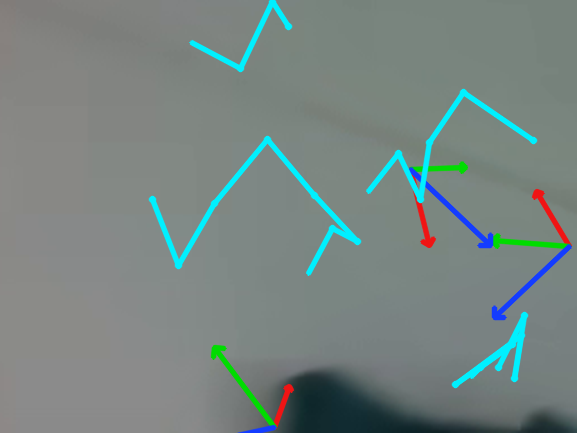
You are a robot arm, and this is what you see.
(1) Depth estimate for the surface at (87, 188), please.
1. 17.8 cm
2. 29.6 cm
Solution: 2
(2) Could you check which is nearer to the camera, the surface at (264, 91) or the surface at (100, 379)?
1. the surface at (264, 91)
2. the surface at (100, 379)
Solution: 2
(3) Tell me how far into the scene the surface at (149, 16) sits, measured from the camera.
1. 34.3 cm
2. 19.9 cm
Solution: 1
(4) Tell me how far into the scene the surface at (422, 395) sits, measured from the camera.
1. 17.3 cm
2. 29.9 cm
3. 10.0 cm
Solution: 2
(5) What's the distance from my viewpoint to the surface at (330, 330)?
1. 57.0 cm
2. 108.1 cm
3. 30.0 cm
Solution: 3
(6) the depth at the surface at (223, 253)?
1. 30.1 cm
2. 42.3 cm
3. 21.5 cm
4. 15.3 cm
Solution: 1
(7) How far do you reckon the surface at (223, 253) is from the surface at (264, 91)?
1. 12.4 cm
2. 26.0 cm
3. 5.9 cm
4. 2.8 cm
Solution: 3
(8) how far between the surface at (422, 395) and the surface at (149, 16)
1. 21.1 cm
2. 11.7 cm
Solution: 2
